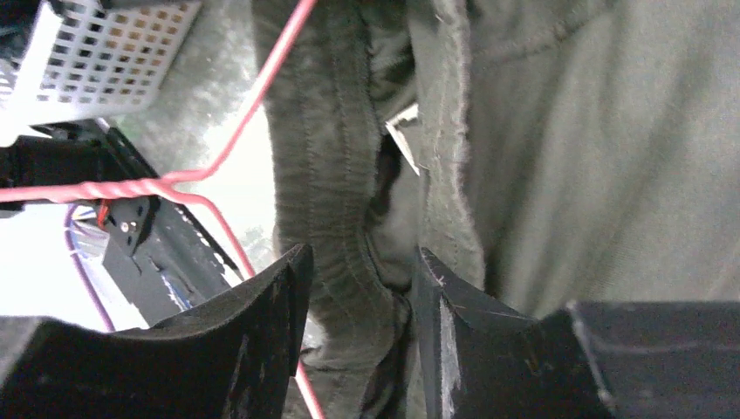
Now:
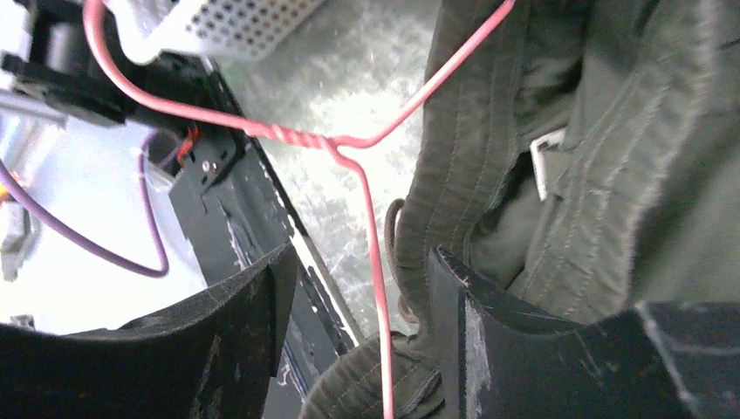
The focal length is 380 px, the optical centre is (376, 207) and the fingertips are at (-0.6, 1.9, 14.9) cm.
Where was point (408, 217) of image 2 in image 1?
[283, 224]
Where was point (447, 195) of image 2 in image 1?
[317, 192]
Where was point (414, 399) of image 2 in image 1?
[357, 408]
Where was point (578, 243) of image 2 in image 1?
[442, 212]
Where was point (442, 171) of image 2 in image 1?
[303, 170]
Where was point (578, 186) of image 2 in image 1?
[433, 155]
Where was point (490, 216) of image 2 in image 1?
[378, 202]
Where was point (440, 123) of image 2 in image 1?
[285, 124]
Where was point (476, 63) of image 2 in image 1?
[309, 59]
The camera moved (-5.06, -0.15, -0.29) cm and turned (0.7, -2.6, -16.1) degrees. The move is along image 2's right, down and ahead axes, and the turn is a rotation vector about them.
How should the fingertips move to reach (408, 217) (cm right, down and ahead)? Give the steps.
Match in image 1: (283, 224)
Lens distortion: small
Without the rotation = (283, 224) rotated by (-0.7, 2.6, 16.1) degrees = (299, 205)
Shift in x = 299 - 408 = -109 px
Pixels from centre = 299 - 376 = -77 px
Depth = (focal length · move right - pixels from centre · move ahead) / shift = (380 · (-5.06) - (-77) · (-0.29)) / (-109) = (-1922.8 - 22.33) / (-109) = -1945.13 / (-109) = 17.8 cm
Right of the camera = (x - centre x) · depth / focal length = (408 - 376) · 17.8 / 380 = 1.5 cm
Down from the camera = (y - centre y) · depth / focal length = (217 - 207) · 17.8 / 380 = 0.5 cm
Offset = (right, down, depth) - fingertips = (1.5, 0.5, 17.8) - (-0.6, 1.9, 14.9) = (2.1, -1.4, 2.9) cm
Between the fingers? no
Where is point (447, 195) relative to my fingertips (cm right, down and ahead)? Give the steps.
Match in image 1: (317, 192)
Lens distortion: small
Without the rotation = (317, 192) rotated by (-0.7, 2.6, 16.1) degrees = (340, 183)
Shift in x = 340 - 447 = -107 px
Pixels from centre = 340 - 376 = -36 px
Depth = (focal length · move right - pixels from centre · move ahead) / shift = (380 · (-5.06) - (-36) · (-0.29)) / (-107) = (-1922.8 - 10.44) / (-107) = -1933.24 / (-107) = 18.1 cm
Right of the camera = (x - centre x) · depth / focal length = (447 - 376) · 18.1 / 380 = 3.4 cm
Down from the camera = (y - centre y) · depth / focal length = (195 - 207) · 18.1 / 380 = -0.6 cm
Offset = (right, down, depth) - fingertips = (3.4, -0.6, 18.1) - (-0.6, 1.9, 14.9) = (4.0, -2.5, 3.2) cm
Between the fingers? no
